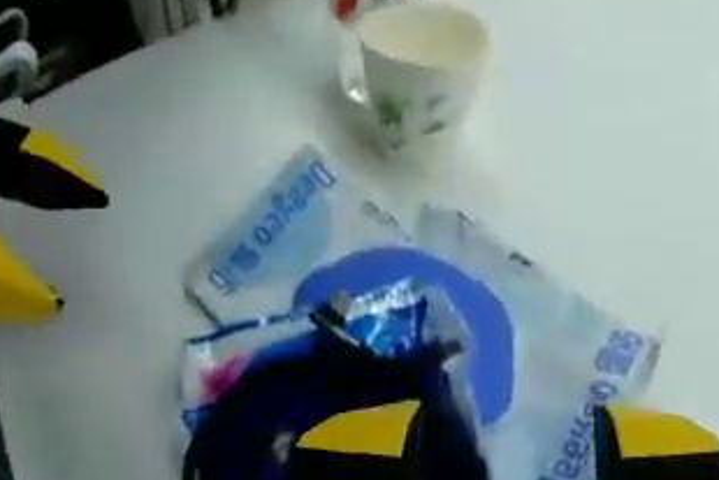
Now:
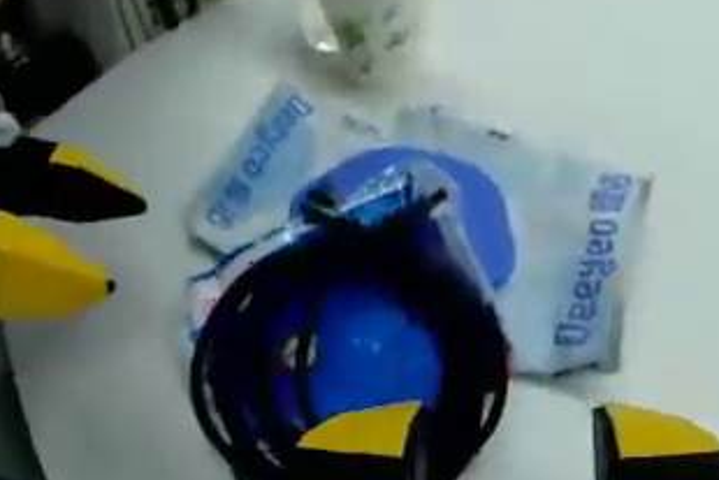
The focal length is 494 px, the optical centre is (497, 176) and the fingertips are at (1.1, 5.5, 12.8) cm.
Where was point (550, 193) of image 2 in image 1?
[560, 337]
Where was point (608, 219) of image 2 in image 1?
[611, 381]
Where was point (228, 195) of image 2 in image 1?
[234, 260]
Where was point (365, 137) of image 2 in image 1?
[384, 230]
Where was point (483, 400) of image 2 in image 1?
out of view
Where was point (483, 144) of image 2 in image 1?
[504, 267]
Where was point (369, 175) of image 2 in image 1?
[384, 283]
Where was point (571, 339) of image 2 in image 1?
out of view
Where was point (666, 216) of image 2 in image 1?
[670, 376]
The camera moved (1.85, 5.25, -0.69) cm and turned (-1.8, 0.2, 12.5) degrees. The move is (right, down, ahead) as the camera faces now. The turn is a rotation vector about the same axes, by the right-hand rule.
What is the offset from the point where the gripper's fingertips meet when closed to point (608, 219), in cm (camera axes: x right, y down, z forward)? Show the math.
Same point in image 1: (611, 381)
Lens distortion: too large to triangulate
Depth ≈ 20.6 cm
Right of the camera = (x - centre x) * depth / focal length = (608 - 497) * 20.6 / 494 = 4.6 cm
Down from the camera = (y - centre y) * depth / focal length = (219 - 176) * 20.6 / 494 = 1.8 cm
From the fingertips = (right, down, depth) - fingertips = (4.6, 1.8, 20.6) - (1.1, 5.5, 12.8) = (3.5, -3.7, 7.8) cm
Would the fingertips close on that exact spot? no
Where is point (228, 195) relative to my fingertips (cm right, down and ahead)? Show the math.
Same point in image 1: (234, 260)
Lens distortion: too large to triangulate
Depth ≈ 22.7 cm
Right of the camera ≈ -13.9 cm
Down from the camera ≈ 1.0 cm
From the fingertips = (right, down, depth) - fingertips = (-13.9, 1.0, 22.7) - (1.1, 5.5, 12.8) = (-15.0, -4.5, 9.9) cm
Would the fingertips close on that exact spot? no
